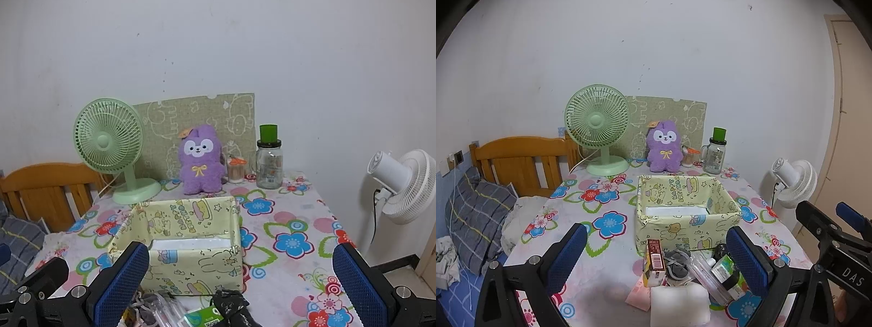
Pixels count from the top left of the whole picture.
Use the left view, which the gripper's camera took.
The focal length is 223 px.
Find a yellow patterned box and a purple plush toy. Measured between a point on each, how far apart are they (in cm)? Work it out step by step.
Yellow patterned box: at (188, 240), depth ≈ 42.8 cm
Purple plush toy: at (200, 159), depth ≈ 64.6 cm
Offset across the image ≈ 18.4 cm
Depth offset = 64.6 − 42.8 = 21.8 cm
Distance = √(offset across the image² + depth offset²) = √(18.4² + 21.8²) = 28.5 cm
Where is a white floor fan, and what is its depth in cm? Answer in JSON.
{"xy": [404, 186], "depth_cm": 61.3}
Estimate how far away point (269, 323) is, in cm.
25.8
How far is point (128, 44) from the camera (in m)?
0.593
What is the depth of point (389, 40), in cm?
60.5
